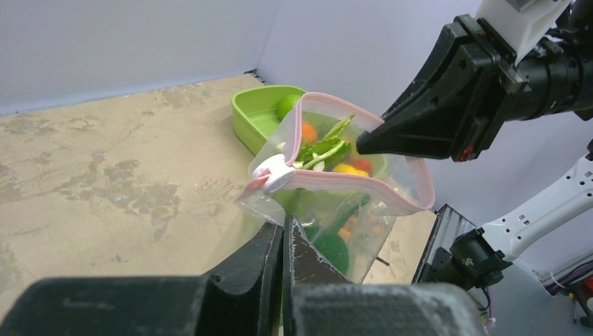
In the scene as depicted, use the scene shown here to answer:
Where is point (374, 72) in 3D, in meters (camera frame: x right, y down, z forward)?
(0.213, -0.262, 0.827)

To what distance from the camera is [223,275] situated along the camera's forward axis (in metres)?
0.075

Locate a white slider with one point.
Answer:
(277,173)

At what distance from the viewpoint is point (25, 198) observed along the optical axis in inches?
16.55

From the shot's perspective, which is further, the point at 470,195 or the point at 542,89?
the point at 470,195

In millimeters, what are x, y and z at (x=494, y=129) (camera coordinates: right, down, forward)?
(152, -29, 229)

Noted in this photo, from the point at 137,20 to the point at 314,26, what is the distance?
47.3 cm

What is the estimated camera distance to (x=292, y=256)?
0.299ft

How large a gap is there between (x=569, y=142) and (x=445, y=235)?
332mm

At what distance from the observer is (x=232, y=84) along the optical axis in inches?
34.45

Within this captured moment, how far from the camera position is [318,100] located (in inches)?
8.52

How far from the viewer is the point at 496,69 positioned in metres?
0.199

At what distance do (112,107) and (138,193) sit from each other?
0.236 metres

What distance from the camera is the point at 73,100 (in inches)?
23.46

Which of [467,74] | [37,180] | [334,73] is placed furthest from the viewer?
[334,73]

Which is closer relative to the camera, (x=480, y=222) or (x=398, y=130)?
(x=398, y=130)

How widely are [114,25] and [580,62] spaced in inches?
26.99

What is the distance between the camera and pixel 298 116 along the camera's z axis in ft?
0.599
